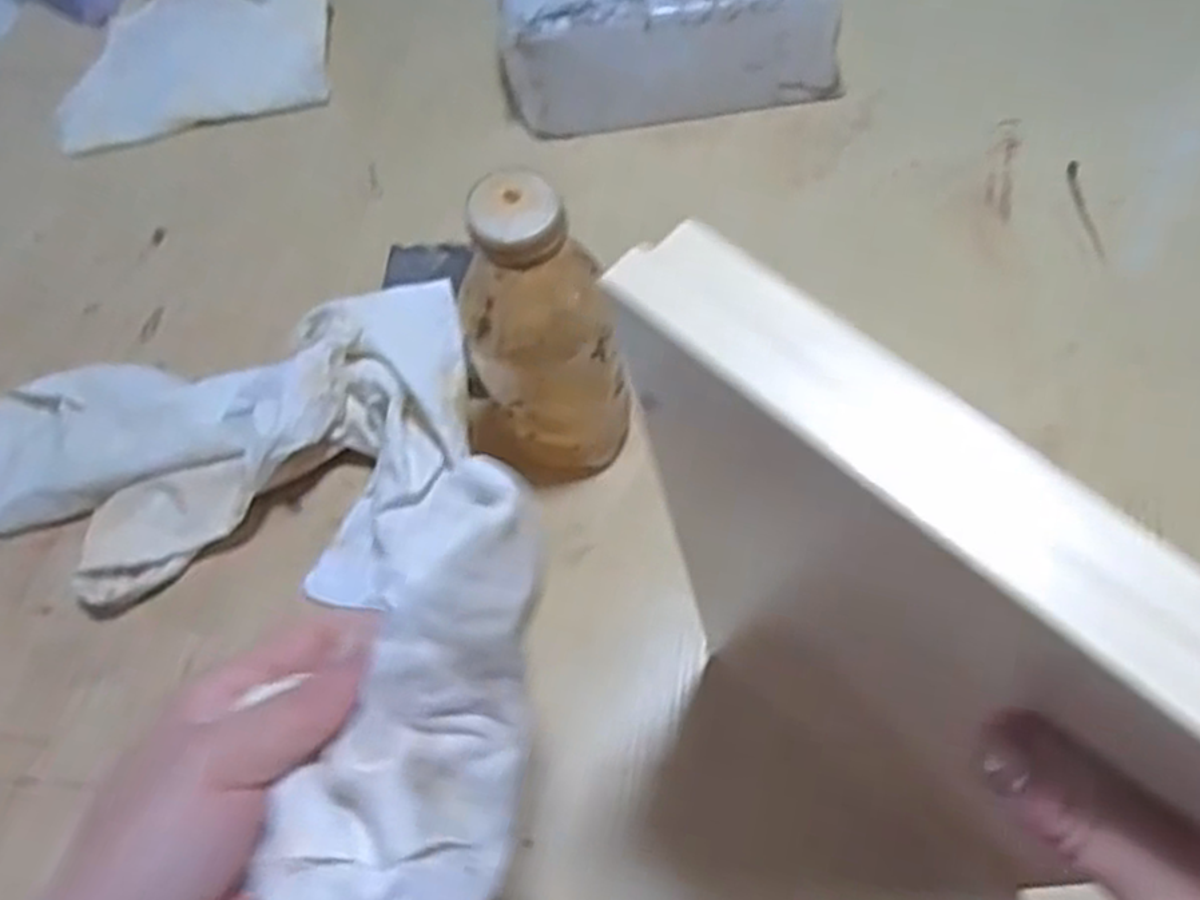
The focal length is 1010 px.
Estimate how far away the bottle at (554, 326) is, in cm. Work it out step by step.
Opposite edges: (522, 169), (558, 483)
True span ≈ 15.4 cm
Span in the image = √((558 − 522)² + (483 − 169)²) = 316 px
Distance = focal length × true span / span in the image = 1010 × 15.4 / 316 = 49.2 cm
